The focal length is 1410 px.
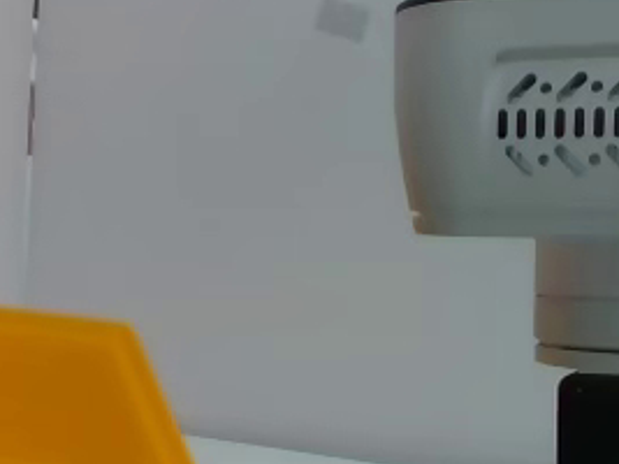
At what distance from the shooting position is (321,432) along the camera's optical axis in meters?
0.849

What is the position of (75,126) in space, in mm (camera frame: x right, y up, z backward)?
(-146, 66, -882)

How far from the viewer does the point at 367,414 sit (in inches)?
33.10

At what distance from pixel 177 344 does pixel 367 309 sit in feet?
0.407

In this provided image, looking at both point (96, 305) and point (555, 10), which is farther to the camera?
point (96, 305)

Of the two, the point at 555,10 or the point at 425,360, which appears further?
the point at 425,360

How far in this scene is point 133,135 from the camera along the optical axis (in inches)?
34.31

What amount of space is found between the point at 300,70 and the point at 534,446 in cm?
25.9

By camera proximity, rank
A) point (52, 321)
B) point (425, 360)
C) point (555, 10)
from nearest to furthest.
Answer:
1. point (555, 10)
2. point (52, 321)
3. point (425, 360)

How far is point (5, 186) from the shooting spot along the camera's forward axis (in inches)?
34.21

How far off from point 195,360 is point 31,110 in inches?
7.45

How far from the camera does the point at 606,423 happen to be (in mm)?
250

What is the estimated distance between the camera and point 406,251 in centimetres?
82.9

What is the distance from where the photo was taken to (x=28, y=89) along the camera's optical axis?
0.885 m

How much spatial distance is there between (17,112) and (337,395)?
0.864 feet

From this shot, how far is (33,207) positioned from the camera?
89.4 centimetres

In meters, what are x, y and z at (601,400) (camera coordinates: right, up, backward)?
(0.051, -0.030, -0.250)

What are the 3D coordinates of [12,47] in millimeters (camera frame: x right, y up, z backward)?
(-181, 112, -862)

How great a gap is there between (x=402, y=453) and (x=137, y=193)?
0.746 feet

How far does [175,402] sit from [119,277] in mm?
86

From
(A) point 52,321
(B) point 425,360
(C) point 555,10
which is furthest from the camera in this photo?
(B) point 425,360

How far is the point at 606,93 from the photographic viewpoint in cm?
22.6
